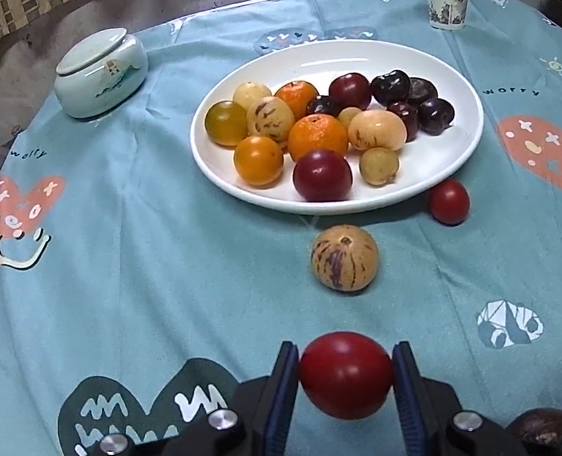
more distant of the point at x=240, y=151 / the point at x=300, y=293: the point at x=240, y=151
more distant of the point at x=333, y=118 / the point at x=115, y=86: the point at x=115, y=86
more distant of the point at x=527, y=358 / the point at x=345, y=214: the point at x=345, y=214
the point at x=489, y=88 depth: 34 cm
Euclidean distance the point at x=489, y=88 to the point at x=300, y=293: 32 cm
